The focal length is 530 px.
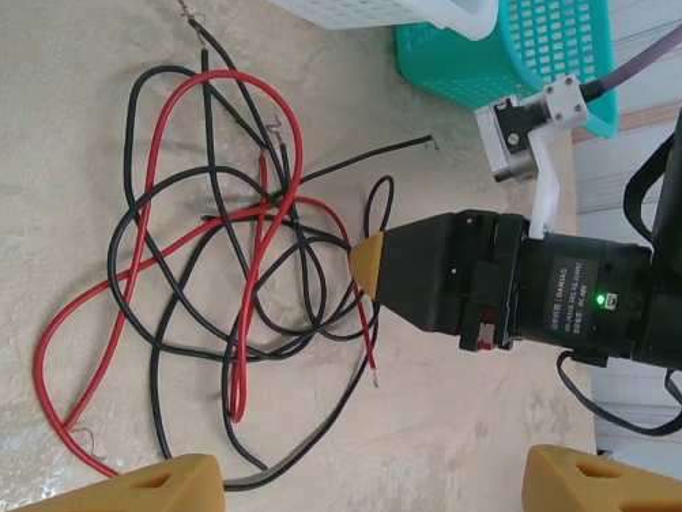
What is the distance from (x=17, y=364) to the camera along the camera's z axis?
20.7cm

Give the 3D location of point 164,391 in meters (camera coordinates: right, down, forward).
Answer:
(-0.083, 0.064, 0.250)

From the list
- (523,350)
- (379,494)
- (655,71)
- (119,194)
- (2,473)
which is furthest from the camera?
(655,71)

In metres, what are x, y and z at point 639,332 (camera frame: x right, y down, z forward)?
(0.132, 0.034, 0.226)

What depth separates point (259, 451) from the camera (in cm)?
28.6

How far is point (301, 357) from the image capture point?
12.45 inches

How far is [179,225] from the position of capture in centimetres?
26.5

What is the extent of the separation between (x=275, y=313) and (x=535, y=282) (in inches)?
5.64

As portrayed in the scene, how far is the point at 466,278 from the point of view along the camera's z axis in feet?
0.840

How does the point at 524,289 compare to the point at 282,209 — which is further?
the point at 282,209

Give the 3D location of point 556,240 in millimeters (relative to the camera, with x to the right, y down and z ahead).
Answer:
(102, -7, 248)

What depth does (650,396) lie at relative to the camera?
0.715 metres

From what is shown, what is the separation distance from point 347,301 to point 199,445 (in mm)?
134

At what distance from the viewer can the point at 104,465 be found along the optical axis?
225 millimetres

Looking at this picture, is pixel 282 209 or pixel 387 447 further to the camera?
pixel 387 447

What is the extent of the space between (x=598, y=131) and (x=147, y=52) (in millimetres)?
384

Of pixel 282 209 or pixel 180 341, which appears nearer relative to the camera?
pixel 180 341

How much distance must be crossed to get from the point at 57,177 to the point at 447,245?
17.4cm

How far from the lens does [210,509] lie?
8.8cm

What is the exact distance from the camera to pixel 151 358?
0.246 m

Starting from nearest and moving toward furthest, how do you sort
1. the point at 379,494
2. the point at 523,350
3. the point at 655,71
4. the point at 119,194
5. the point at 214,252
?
the point at 119,194, the point at 214,252, the point at 379,494, the point at 523,350, the point at 655,71

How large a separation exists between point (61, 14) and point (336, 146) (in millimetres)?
174

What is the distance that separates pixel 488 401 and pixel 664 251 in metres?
0.305
